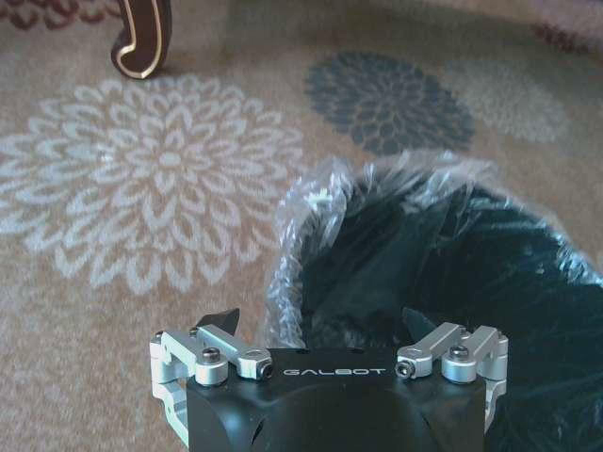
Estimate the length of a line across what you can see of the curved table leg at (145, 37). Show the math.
Real span ≈ 8.3 cm
Edge pixels: (119, 34), (169, 41)
Span in pixels = √((169 − 119)² + (41 − 34)²) = 50 px
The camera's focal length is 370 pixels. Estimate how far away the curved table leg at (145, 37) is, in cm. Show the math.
Distance = focal length × real span / span in pixels = 370 × 8.3 / 50 = 61.4 cm
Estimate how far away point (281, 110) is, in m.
0.686
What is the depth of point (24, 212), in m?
0.459
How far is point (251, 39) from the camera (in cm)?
80.9
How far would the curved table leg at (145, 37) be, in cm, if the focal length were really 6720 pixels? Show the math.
Distance = focal length × real span / span in pixels = 6720 × 8.3 / 50 = 1115.5 cm
